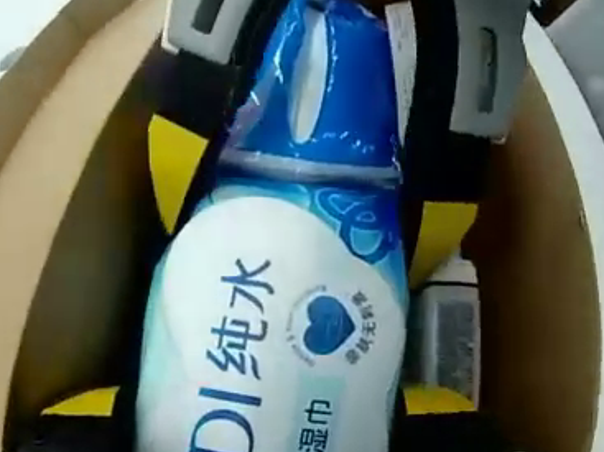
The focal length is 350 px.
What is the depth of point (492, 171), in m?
0.13
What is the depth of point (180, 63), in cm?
9.3
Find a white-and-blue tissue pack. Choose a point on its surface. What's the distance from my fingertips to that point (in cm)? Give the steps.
Where the fingertips would meet: pixel (245, 370), depth: about 12.4 cm
White-and-blue tissue pack: pixel (275, 341), depth: about 9.1 cm
Ahead = object depth - fingertip depth = 9.1 - 12.4 = -3.3 cm
Right of the fingertips: about 0.9 cm
Down from the fingertips: about -2.2 cm
Distance = sqrt(ahead^2 + right^2 + down^2) = sqrt((-3.3)^2 + 0.9^2 + (-2.2)^2) = 4.1 cm
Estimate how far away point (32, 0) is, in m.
0.34
